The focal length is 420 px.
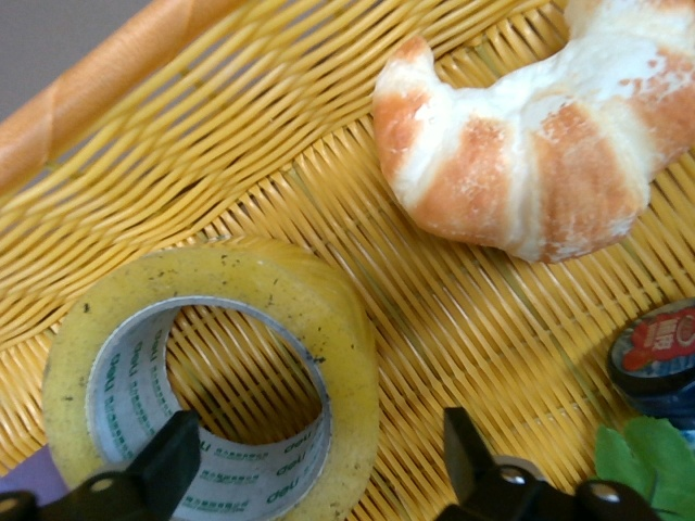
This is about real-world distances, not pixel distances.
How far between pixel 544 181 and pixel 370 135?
72 mm

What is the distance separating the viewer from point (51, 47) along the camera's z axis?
17.7cm

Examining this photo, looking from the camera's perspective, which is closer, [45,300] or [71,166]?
[71,166]

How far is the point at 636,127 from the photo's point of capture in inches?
4.47

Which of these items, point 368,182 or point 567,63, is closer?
point 567,63

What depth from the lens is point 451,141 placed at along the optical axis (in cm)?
12.5

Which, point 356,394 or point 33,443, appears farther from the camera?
point 33,443

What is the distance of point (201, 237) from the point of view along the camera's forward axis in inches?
6.98

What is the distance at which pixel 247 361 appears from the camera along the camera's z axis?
185 mm

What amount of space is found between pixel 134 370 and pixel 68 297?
48 millimetres

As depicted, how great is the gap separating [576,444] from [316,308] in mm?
131

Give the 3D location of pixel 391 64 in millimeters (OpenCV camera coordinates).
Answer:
(13, -62, 132)

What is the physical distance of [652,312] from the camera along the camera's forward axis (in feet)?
0.527

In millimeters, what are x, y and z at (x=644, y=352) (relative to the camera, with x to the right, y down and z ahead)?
(104, 32, 146)

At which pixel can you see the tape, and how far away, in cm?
[326,314], 12.7 cm

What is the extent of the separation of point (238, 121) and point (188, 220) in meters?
0.053

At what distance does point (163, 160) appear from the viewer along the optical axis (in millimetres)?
134

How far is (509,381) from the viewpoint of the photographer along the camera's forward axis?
0.570 feet
